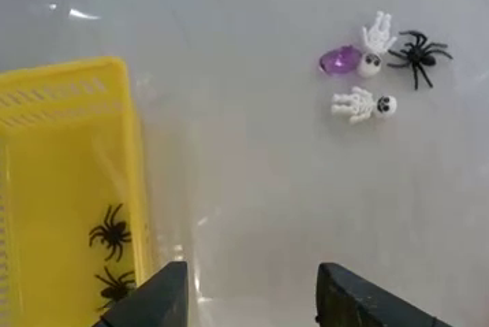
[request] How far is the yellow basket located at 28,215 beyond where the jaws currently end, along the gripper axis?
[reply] ~0.161 m
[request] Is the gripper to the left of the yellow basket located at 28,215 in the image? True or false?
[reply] false
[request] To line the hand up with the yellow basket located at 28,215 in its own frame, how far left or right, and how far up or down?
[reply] 0.131 m to the left, 0.043 m down
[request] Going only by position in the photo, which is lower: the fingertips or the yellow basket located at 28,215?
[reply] the fingertips
